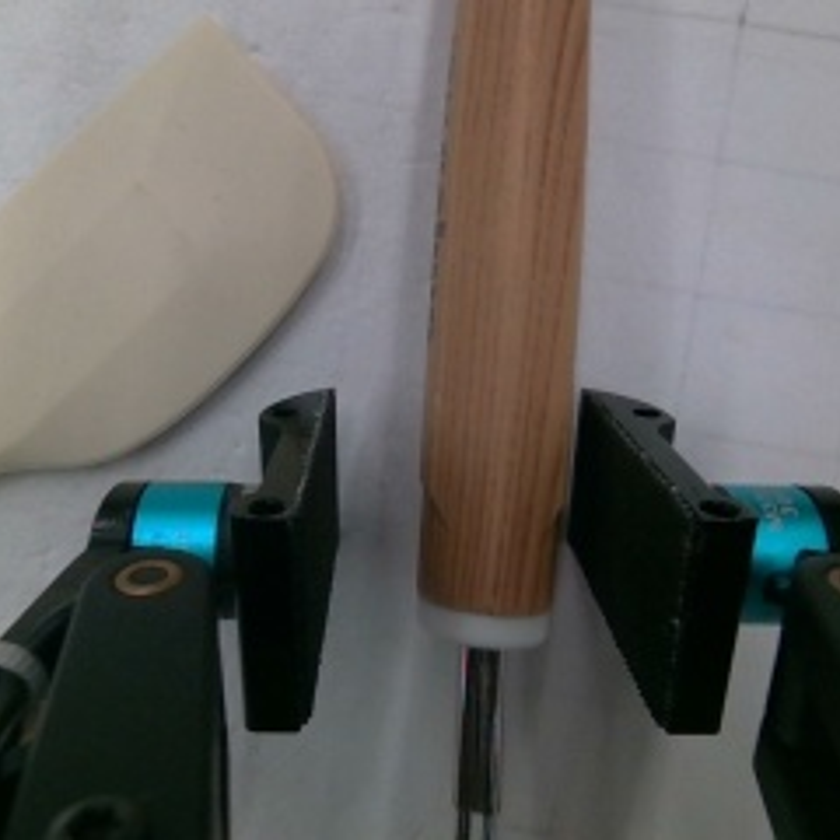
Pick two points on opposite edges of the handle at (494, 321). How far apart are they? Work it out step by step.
Real size ≈ 1.7 cm
Edges: (434, 318), (574, 325)
Size in pixels = √((574 - 434)² + (325 - 318)²) = 140 px
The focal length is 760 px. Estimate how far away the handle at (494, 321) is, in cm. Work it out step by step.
Distance = focal length × real size / size in pixels = 760 × 1.7 / 140 = 9.2 cm
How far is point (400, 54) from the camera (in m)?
0.110
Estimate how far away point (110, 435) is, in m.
0.110
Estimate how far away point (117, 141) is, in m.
0.111
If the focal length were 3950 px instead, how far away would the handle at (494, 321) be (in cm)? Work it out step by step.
Distance = focal length × real size / size in pixels = 3950 × 1.7 / 140 = 48.0 cm
